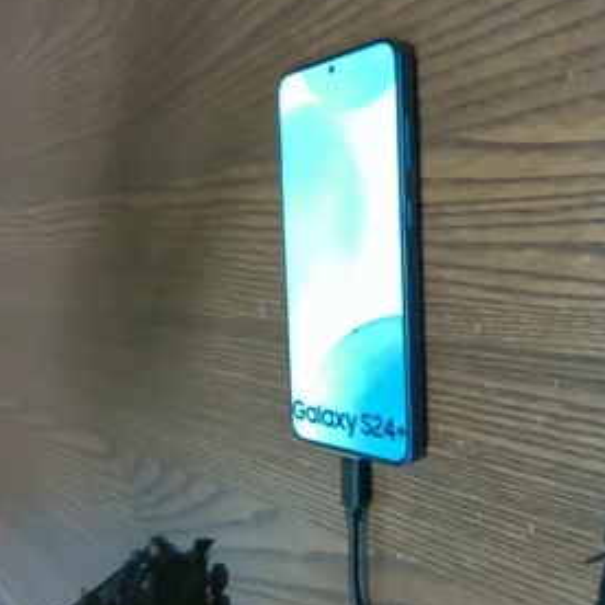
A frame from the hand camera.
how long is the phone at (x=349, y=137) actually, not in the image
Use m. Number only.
0.156

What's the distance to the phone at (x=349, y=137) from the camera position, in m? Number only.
0.274

